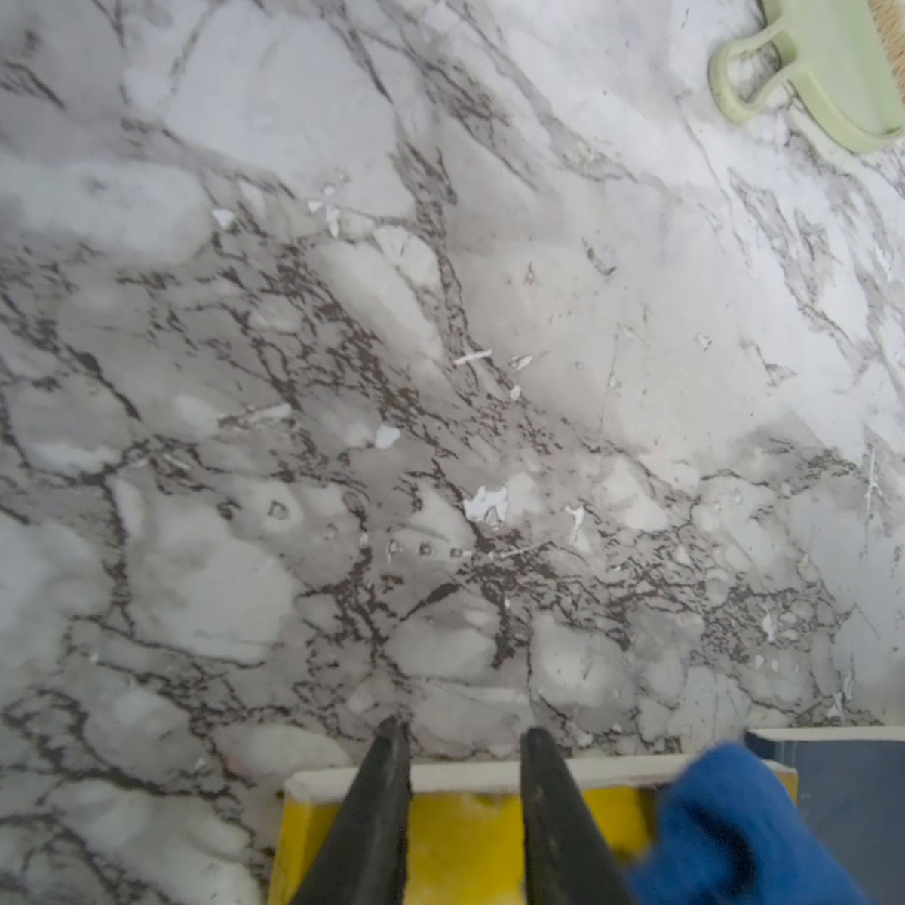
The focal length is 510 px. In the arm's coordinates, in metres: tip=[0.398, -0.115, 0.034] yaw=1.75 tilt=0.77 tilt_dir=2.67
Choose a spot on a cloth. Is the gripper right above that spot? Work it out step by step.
Cloth: pixel (736, 853)
Spot straight below the gripper: (407, 714)
Gap right in the picture: about 0.047 m
Gap up in the picture: about -0.019 m
Picture right, in the arm's axes = (cos(yaw), sin(yaw)) = (cos(1.75), sin(1.75)) = (-0.178, 0.984)
Picture up, in the arm's axes = (-sin(yaw), cos(yaw)) = (-0.984, -0.178)
Move = gap right * picture right + gap up * picture up = 0.047 * (-0.178, 0.984) + (-0.019) * (-0.984, -0.178) = (0.010, 0.050) m
New position = tip + move = (0.398, -0.115) + (0.010, 0.050) = (0.408, -0.065) m
Length of the move = sqrt(0.010^2 + 0.050^2) = 0.051 m
Lined up (within 0.02 m)? 0.051 >= 0.02, so no
